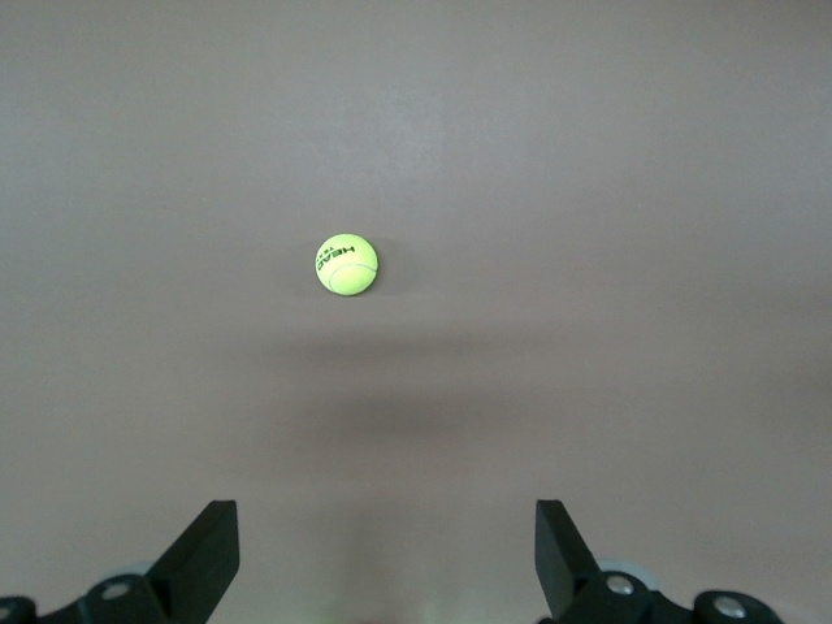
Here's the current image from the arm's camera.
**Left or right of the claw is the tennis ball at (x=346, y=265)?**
Left, I think.

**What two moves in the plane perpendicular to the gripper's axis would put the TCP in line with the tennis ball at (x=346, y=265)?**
Move the gripper 6.7 centimeters to the left and 8.4 centimeters up.

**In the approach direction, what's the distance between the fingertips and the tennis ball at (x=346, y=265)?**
Close to 36.8 centimeters.

